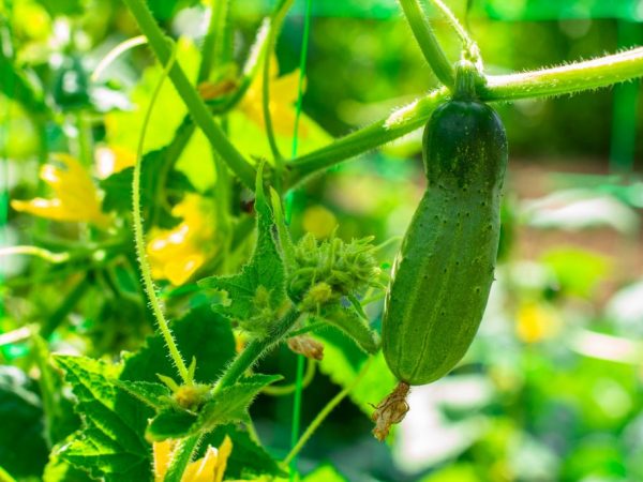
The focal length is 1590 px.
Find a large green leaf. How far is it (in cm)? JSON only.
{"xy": [256, 276], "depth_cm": 53.8}
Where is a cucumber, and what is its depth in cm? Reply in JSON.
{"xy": [448, 244], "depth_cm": 54.2}
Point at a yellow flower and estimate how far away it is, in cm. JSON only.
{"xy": [66, 194], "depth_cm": 72.4}
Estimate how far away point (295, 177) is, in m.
0.639
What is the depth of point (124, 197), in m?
0.687
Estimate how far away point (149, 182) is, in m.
0.682
